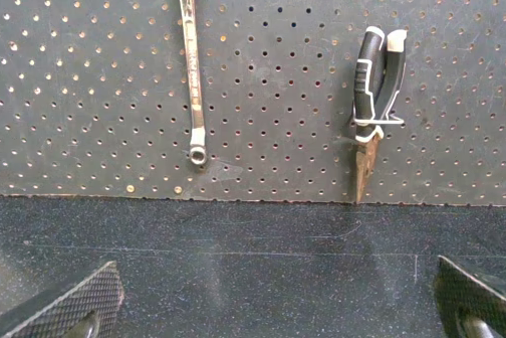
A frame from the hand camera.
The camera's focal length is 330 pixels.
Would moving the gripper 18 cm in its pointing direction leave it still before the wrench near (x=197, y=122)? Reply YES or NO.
YES
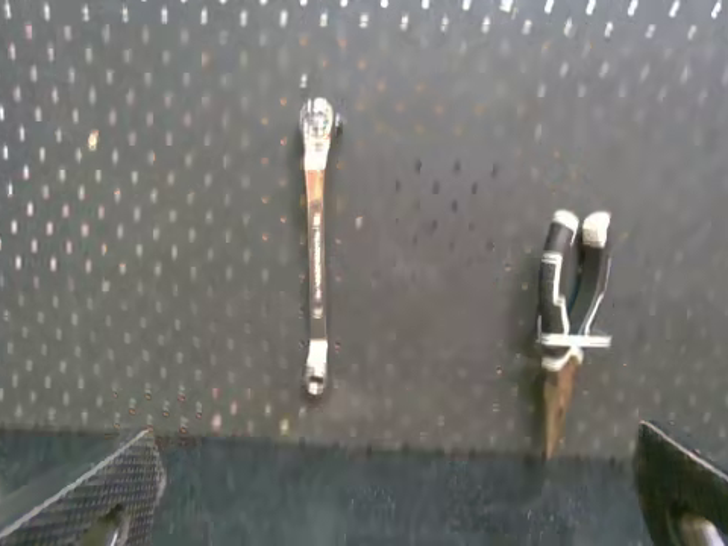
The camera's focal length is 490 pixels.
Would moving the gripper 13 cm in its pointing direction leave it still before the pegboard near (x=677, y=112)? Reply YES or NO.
YES
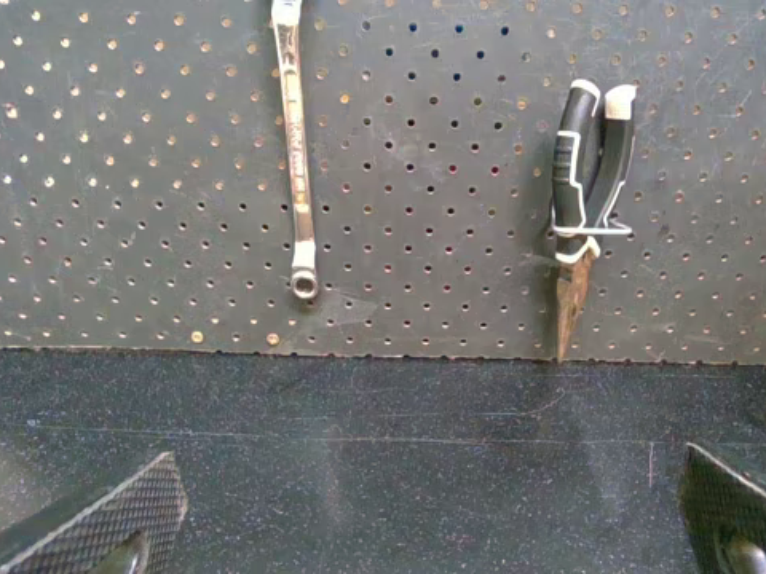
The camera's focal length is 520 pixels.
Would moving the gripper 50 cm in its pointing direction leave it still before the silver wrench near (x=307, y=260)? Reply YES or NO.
NO
